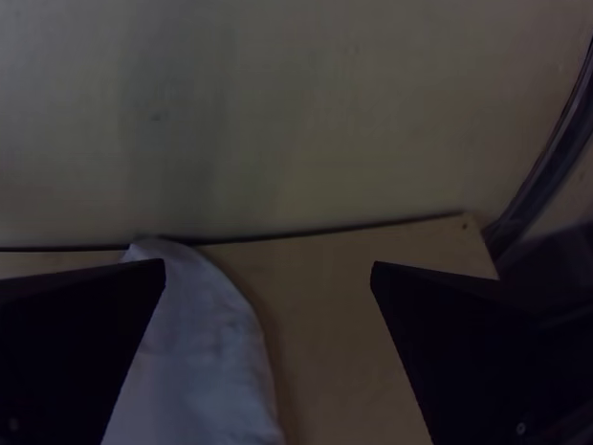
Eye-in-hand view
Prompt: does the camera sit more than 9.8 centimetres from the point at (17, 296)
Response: No.

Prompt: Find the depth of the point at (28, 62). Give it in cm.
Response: 18.9 centimetres.

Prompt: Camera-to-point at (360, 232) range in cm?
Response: 42.0 centimetres.

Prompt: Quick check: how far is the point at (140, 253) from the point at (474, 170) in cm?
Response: 44.5 centimetres.

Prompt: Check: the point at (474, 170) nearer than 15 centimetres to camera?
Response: No.

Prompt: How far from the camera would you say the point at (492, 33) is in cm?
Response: 22.7 centimetres.

